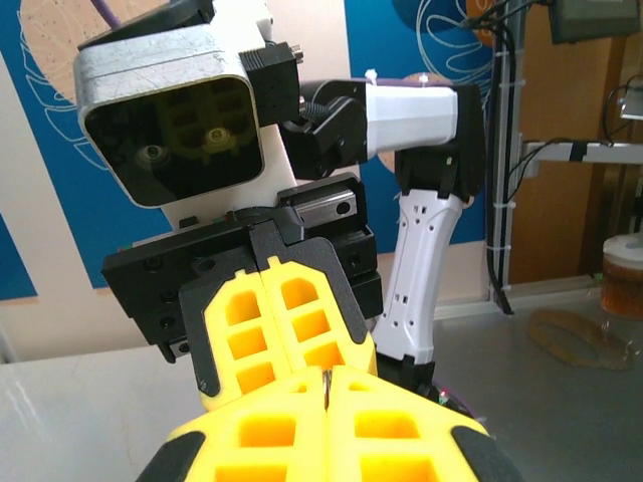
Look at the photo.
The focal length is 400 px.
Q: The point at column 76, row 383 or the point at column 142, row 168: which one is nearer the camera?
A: The point at column 142, row 168.
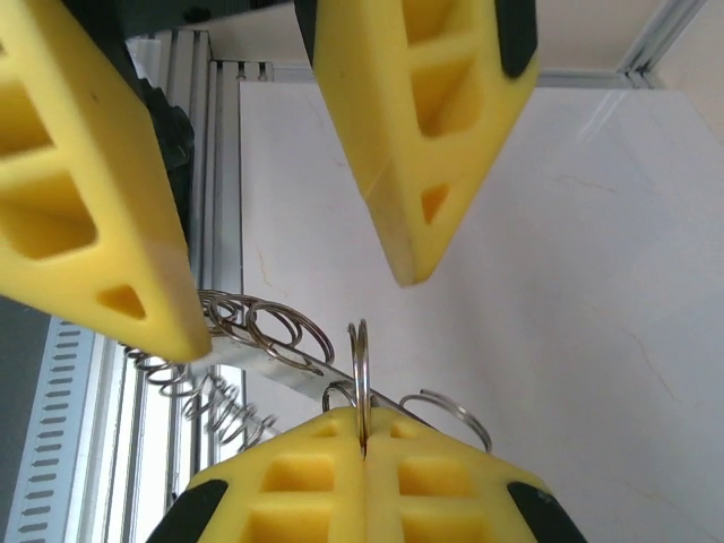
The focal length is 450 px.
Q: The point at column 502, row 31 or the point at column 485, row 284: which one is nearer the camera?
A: The point at column 502, row 31.
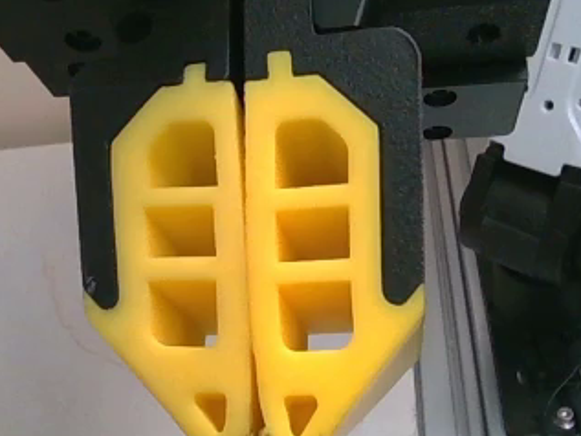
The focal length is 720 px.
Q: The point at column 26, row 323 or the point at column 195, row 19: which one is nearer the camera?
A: The point at column 195, row 19.
